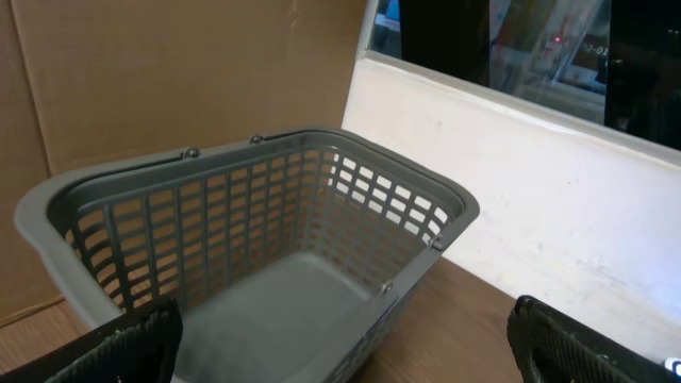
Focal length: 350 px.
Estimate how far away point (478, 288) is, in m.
0.734
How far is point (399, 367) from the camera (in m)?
0.533
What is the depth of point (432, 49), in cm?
73.6
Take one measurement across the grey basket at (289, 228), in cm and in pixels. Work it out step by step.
Physical span ~ 32.6 cm
Edges: (40, 255), (439, 255)
Span in pixels = 439 - 40 = 399 px
